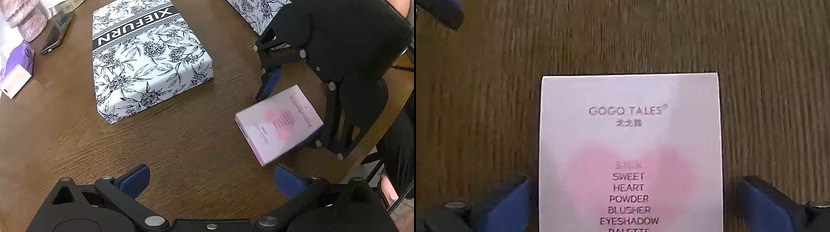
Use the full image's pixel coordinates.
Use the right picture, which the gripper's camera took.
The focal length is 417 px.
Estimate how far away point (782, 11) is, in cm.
17.1
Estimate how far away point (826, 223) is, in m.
0.08
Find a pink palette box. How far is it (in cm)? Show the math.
Location: (632, 178)
Endpoints: (538, 192), (723, 188)
Span in the image = √((723 − 538)² + (192 − 188)²) = 185 px
Actual span ≈ 6.1 cm
Distance = focal length × actual span ÷ span in the image = 417 × 6.1 ÷ 185 = 13.7 cm
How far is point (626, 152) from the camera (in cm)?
13.6
